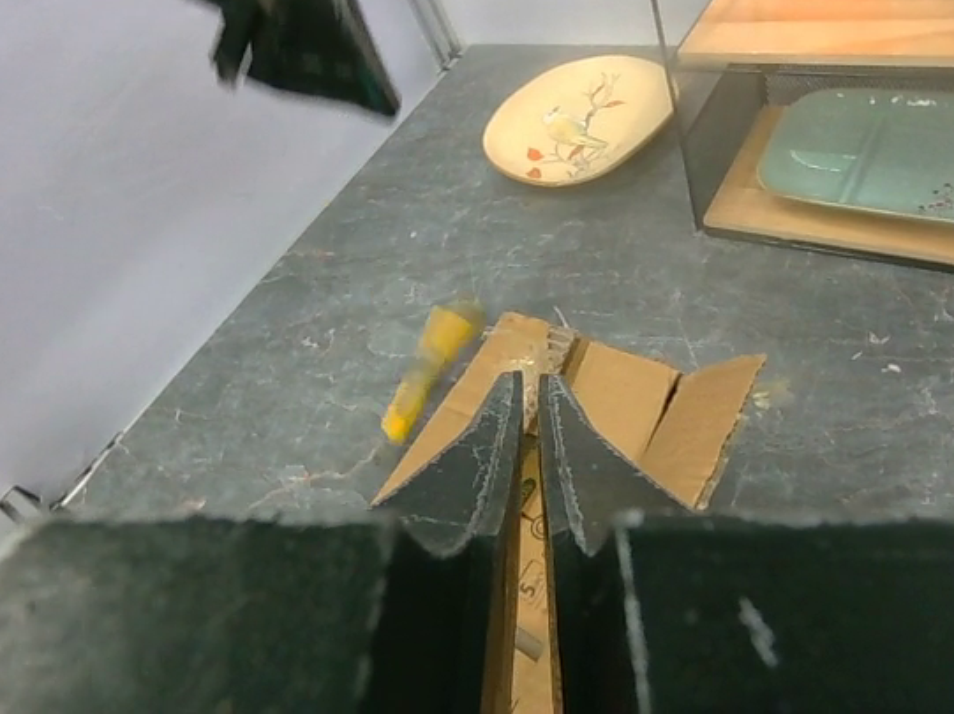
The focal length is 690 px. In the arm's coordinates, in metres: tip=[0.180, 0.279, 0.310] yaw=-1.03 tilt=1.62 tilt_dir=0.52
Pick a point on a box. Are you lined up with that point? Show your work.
Box: pixel (670, 418)
Going straight down, the gripper lands at: (729, 708)
Gap right in the picture ≈ 0.009 m (as if seen from straight overhead; perspective puts the point's pixel left of the landing spot)
Gap up in the picture ≈ 0.089 m
Picture right, in the arm's axes = (cos(yaw), sin(yaw)) = (cos(-1.03), sin(-1.03)) = (0.515, -0.857)
Picture up, in the arm's axes = (-sin(yaw), cos(yaw)) = (0.857, 0.515)
Move = gap right × picture right + gap up × picture up = 0.009 × (0.515, -0.857) + 0.089 × (0.857, 0.515) = (0.081, 0.038) m
Goal = tip + move = (0.180, 0.279) + (0.081, 0.038) = (0.261, 0.317) m
Distance to move = √(0.081² + 0.038²) = 0.089 m
Lined up (within 0.02 m)? 0.089 ≥ 0.02, so no
